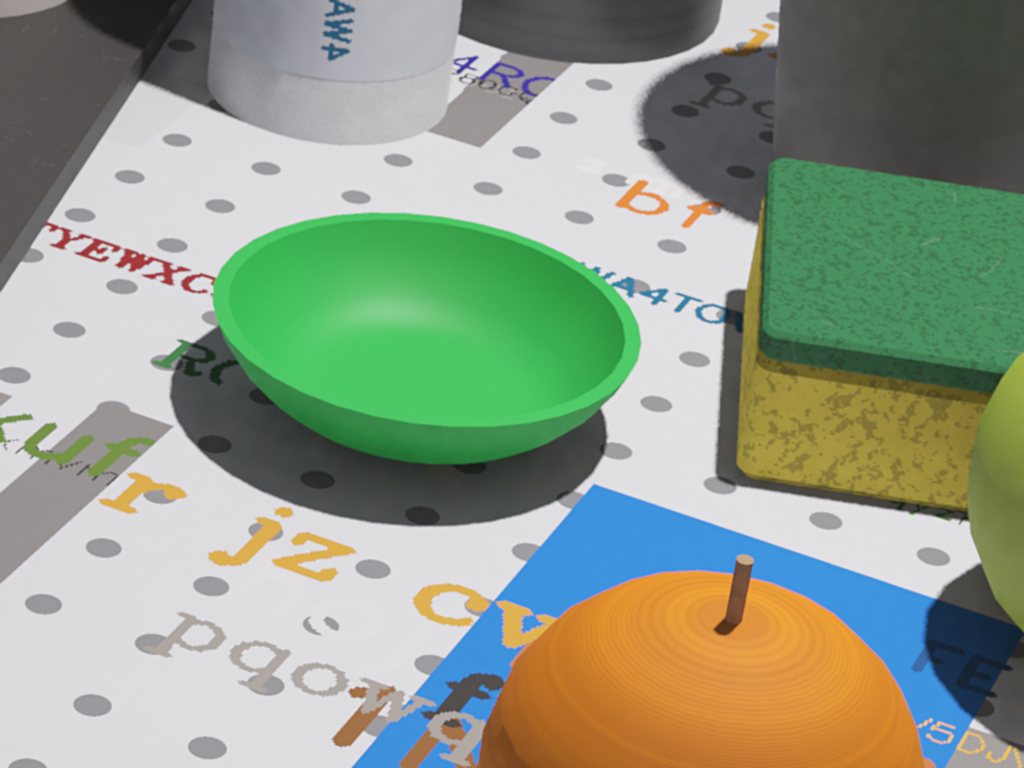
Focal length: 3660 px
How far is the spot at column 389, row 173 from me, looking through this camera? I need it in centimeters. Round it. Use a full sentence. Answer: From the viewpoint of this photo, the spot at column 389, row 173 is 76 cm away.
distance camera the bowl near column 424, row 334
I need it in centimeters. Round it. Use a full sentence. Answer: From where the picture was taken, the bowl near column 424, row 334 is about 70 cm away.
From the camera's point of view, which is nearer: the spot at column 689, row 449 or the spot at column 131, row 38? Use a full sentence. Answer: Between the spot at column 131, row 38 and the spot at column 689, row 449, the nearer to the camera turns out to be the spot at column 689, row 449.
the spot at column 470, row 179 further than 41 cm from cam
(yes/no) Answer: yes
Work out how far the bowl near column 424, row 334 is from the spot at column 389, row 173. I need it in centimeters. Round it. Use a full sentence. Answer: In the real scene, the bowl near column 424, row 334 and the spot at column 389, row 173 are separated by 7 cm, point to point.
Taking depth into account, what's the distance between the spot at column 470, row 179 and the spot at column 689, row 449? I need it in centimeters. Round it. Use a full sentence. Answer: The distance from the spot at column 470, row 179 to the spot at column 689, row 449 is 11 cm.
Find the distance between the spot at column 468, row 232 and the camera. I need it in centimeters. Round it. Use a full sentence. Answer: Relative to the camera, the spot at column 468, row 232 sits at a depth of 70 cm.
